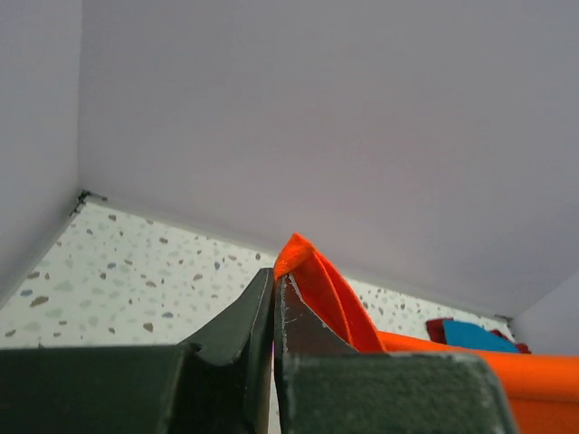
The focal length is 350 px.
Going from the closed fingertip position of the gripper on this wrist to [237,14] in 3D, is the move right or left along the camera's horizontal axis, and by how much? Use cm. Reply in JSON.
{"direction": "left", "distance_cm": 8.1}

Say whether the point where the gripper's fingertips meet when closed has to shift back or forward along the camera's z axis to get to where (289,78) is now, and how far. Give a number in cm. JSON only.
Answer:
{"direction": "forward", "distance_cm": 45.1}

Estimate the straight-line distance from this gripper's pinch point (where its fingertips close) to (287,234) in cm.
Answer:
67.2

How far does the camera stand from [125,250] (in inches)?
26.98

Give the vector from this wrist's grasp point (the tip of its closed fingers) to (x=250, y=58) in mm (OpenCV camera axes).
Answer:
(-67, -292, 432)

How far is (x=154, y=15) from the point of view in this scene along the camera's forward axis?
1.786 ft

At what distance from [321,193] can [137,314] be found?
41.9cm

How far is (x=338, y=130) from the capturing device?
0.659 metres

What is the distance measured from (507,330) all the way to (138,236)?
38.47 inches

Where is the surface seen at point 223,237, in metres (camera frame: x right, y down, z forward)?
(-0.166, 0.040, 0.810)

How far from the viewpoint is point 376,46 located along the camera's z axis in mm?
567

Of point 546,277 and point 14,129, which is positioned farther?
point 546,277

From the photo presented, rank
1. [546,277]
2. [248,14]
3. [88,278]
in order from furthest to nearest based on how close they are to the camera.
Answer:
[546,277], [88,278], [248,14]

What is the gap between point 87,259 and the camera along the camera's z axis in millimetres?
642

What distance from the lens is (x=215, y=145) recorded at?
0.680 m

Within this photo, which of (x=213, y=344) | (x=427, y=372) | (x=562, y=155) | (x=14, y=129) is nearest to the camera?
(x=427, y=372)

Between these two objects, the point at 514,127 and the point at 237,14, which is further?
the point at 514,127

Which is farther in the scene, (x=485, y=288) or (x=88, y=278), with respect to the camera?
(x=485, y=288)

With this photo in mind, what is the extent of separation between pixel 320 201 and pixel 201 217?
270 mm

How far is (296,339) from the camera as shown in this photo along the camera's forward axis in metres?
0.078

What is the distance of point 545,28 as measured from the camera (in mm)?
547

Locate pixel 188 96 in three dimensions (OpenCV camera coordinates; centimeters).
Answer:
(-18.9, -21.9, 62.2)

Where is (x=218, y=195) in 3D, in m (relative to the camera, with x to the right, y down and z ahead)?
(-0.164, -0.052, 0.755)

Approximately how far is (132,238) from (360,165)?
484 millimetres

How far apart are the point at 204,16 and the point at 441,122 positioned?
44.3cm

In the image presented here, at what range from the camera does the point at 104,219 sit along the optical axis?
28.42 inches
